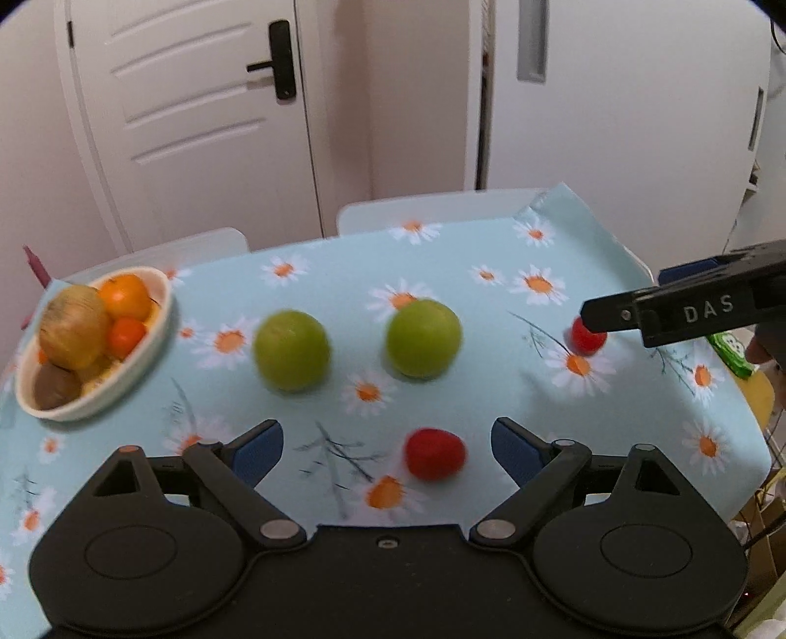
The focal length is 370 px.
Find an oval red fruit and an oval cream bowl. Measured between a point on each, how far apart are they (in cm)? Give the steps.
Oval red fruit: pixel (435, 453), depth: about 19.1 cm
Oval cream bowl: pixel (132, 369), depth: about 23.6 cm
Gap in the image plane: about 22.9 cm
Depth gap = 23.6 - 19.1 = 4.5 cm
Total distance = sqrt(gap in the image plane^2 + depth gap^2) = sqrt(22.9^2 + 4.5^2) = 23.3 cm
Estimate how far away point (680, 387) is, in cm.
23.5
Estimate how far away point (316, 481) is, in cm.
20.4
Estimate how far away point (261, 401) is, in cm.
24.7
